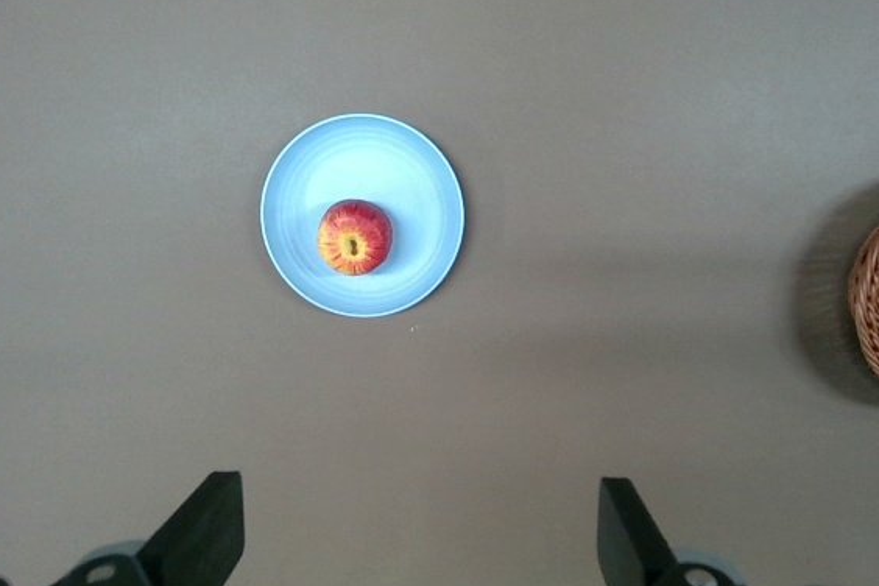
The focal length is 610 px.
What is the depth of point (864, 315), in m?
0.57
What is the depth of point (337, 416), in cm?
65.0
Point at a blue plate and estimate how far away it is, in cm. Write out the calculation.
Position in the image: (356, 156)
Opposite edges: (261, 215), (463, 215)
Apparent size = 463 - 261 = 202 px
Real size: about 19.9 cm
Depth = focal length * real size / apparent size = 610 * 19.9 / 202 = 60.1 cm
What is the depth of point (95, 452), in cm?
65.4
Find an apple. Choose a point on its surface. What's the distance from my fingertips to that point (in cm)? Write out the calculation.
Where the fingertips would meet: at (422, 512), depth: about 16.4 cm
Apple: at (356, 229), depth: about 55.3 cm
Ahead = object depth - fingertip depth = 55.3 - 16.4 = 38.9 cm
Right of the fingertips: about -8.5 cm
Down from the fingertips: about -11.2 cm
Straight-line distance = sqrt(ahead^2 + right^2 + down^2) = sqrt(38.9^2 + (-8.5)^2 + (-11.2)^2) = 41.4 cm
